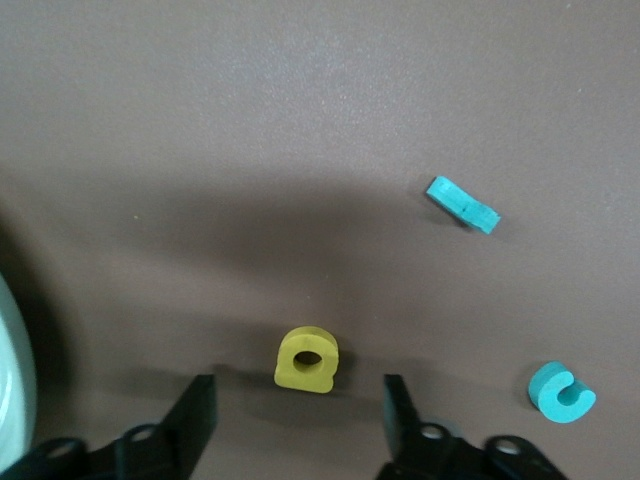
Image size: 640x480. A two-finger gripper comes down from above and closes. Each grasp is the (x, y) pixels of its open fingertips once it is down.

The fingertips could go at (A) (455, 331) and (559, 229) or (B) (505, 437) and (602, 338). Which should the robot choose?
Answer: B

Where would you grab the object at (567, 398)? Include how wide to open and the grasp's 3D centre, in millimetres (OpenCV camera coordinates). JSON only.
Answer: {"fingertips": [[519, 425], [596, 358]], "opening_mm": 44, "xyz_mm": [102, 64, 167]}

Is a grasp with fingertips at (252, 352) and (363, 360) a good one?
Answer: Yes

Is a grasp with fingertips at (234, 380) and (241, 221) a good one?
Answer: No

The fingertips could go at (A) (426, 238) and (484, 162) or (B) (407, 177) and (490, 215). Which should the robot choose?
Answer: A

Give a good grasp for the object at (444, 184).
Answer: [[431, 236], [484, 168]]

